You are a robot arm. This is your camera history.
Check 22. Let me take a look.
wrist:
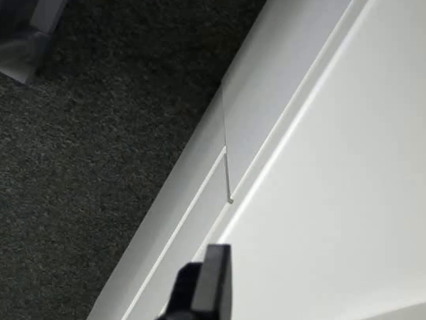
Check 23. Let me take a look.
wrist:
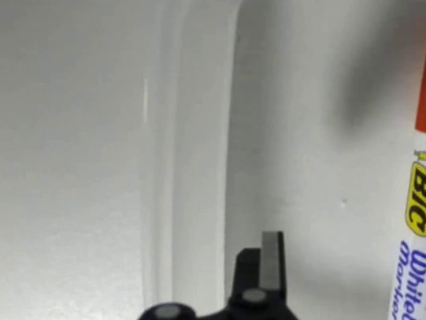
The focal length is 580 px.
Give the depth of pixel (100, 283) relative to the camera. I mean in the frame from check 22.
About 4.5 feet from the camera.
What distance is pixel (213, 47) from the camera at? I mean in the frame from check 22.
Around 4.0 feet.
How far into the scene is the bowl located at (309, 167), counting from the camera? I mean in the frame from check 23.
The depth is 0.6 feet.
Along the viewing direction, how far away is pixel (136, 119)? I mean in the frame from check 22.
That's 4.2 feet.
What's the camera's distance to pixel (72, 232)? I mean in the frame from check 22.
Looks like 4.4 feet.
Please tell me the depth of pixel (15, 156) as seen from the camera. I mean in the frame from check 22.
I'd say 4.3 feet.
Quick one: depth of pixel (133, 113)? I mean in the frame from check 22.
Looks like 4.2 feet.
